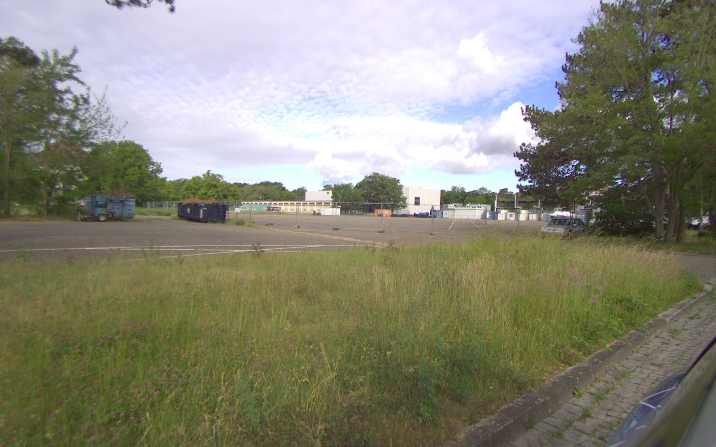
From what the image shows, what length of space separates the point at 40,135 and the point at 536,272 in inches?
1035

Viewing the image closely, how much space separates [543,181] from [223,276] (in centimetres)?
2889

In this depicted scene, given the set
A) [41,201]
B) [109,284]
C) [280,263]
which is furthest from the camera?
[41,201]

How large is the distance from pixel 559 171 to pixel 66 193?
3675cm

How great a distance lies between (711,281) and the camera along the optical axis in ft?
31.0

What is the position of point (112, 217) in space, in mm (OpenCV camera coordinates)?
(-16790, -128, 25861)

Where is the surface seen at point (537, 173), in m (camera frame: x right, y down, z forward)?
(13.90, -3.35, 27.92)

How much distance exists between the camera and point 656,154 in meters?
18.9

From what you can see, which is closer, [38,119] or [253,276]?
[253,276]

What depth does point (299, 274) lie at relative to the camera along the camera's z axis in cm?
608

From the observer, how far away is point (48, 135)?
70.1 feet

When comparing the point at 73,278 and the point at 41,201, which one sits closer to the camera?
the point at 73,278

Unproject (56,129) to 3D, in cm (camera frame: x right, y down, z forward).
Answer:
(-1682, -489, 2101)

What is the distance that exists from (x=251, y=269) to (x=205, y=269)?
74 centimetres

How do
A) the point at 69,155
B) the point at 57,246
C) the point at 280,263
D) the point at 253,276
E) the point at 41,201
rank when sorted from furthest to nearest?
1. the point at 41,201
2. the point at 69,155
3. the point at 57,246
4. the point at 280,263
5. the point at 253,276

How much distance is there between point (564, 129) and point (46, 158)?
33.1 m

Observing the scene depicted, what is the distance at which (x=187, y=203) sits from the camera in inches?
1277

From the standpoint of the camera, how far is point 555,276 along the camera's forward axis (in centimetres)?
578

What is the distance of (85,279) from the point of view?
14.3 ft

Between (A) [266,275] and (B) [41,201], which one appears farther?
(B) [41,201]

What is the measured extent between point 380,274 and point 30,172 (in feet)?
89.2

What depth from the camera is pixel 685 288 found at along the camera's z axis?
7245mm

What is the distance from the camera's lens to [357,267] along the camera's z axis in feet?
22.4
